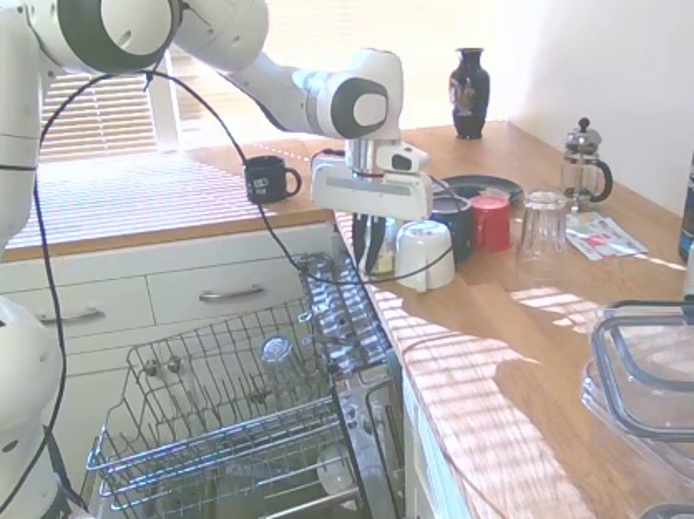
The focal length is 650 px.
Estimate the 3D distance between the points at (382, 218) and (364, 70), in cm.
23.8
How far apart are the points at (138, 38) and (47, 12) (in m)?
0.081
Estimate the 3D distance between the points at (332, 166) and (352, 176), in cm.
3.7
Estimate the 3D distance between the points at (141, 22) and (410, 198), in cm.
53.3
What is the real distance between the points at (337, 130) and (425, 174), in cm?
17.8
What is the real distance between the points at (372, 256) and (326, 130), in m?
0.247
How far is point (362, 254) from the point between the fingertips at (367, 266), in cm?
2.6
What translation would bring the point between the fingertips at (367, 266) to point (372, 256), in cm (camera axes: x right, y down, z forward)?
0.8, -1.7, -2.1
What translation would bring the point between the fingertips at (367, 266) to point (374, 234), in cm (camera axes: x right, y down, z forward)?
1.0, -5.3, -3.3
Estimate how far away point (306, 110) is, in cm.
90.8
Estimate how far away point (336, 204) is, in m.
1.051
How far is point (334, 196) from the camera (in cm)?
104.8
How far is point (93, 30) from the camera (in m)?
0.536
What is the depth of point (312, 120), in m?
0.908
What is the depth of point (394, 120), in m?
0.980
